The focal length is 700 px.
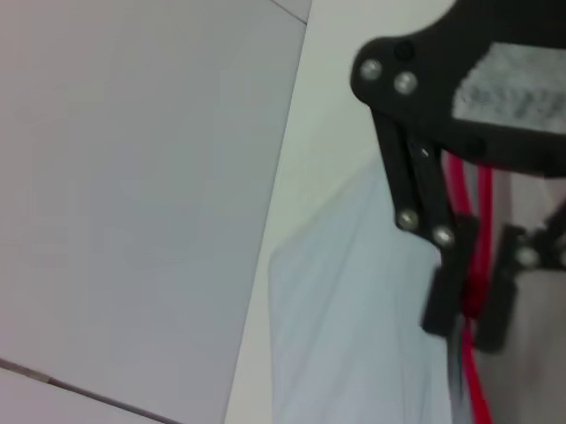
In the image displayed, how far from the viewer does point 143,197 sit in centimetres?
46.2

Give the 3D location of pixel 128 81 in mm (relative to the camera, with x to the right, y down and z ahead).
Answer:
(-107, -90, 482)

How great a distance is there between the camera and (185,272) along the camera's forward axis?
467mm

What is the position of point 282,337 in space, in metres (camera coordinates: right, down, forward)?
(0.000, 0.078, 0.432)

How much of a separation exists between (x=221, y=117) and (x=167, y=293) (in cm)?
15.0

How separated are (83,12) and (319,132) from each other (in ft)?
0.619

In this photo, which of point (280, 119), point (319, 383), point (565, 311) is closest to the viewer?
point (565, 311)

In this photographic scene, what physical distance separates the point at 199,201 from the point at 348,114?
0.406 feet

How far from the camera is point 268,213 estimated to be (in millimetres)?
541

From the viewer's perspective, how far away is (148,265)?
0.450m

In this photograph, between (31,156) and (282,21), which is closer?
(31,156)

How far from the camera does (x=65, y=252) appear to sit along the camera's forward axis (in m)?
0.416

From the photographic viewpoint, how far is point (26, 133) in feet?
1.382

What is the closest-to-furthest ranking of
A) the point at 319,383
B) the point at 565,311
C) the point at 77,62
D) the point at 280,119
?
1. the point at 565,311
2. the point at 319,383
3. the point at 77,62
4. the point at 280,119

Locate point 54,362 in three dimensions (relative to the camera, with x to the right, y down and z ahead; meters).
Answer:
(-0.127, 0.084, 0.393)

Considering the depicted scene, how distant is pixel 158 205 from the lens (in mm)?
469

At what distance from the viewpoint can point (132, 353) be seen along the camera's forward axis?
1.393ft

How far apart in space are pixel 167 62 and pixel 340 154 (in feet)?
0.477

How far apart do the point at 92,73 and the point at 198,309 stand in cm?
17.3

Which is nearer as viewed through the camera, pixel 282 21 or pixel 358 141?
pixel 358 141

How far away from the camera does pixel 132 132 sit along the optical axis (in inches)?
18.57

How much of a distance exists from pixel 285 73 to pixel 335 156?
0.140m

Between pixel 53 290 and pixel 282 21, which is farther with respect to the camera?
pixel 282 21
